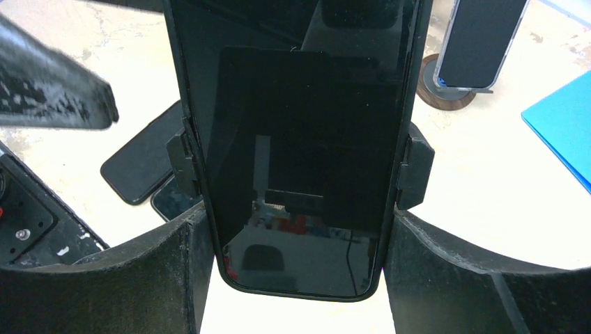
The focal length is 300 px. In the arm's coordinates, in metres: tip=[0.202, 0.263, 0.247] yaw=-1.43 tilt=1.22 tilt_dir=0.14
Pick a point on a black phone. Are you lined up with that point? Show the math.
Black phone: pixel (298, 114)
Spot straight below the gripper: (297, 202)
Error right in the image ≈ 0.001 m
Error up in the image ≈ 0.015 m
Image right, in the arm's axes = (cos(yaw), sin(yaw)) = (cos(-1.43), sin(-1.43)) = (0.140, -0.990)
Image up, in the arm's axes = (-sin(yaw), cos(yaw)) = (0.990, 0.140)
Move = error right · image right + error up · image up = 0.001 · (0.140, -0.990) + 0.015 · (0.990, 0.140) = (0.015, 0.001) m
Target = tip + move = (0.202, 0.263) + (0.015, 0.001) = (0.217, 0.264) m
Length of the move = √(0.015² + 0.001²) = 0.015 m
Lined up (within 0.02 m)? 0.015 < 0.02, so yes
